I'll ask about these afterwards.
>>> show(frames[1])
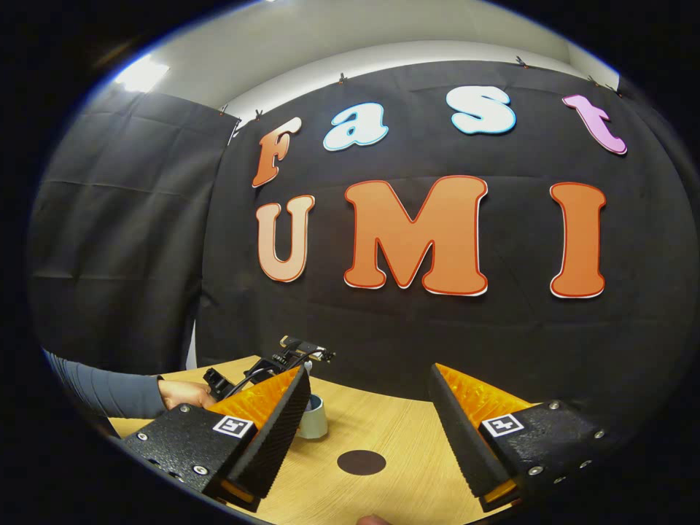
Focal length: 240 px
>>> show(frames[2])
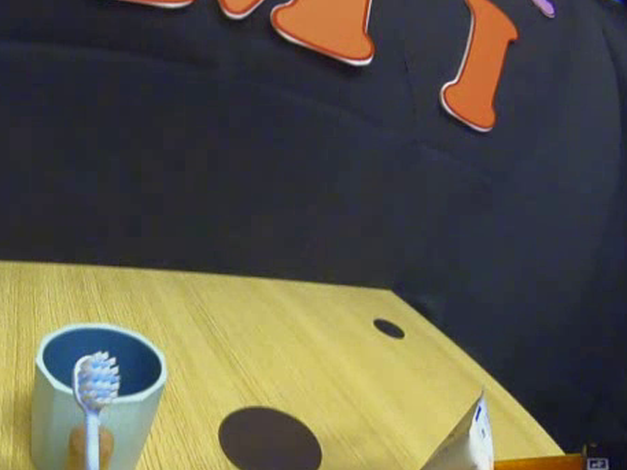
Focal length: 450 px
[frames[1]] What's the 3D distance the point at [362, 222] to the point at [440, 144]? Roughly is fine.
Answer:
Somewhere around 29cm.
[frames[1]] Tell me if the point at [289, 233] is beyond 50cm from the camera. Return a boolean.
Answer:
true
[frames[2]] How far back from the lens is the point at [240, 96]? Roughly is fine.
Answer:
56cm.
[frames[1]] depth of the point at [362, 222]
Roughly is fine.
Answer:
It's 53cm away.
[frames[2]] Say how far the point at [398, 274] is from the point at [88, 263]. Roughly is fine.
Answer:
approx 60cm
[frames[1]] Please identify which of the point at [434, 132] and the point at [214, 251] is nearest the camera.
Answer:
The point at [434, 132], by the look of it.
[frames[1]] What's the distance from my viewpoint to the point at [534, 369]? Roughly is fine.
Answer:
Estimated at 33cm.
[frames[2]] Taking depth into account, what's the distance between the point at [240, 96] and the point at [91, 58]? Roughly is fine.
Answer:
20cm or so.
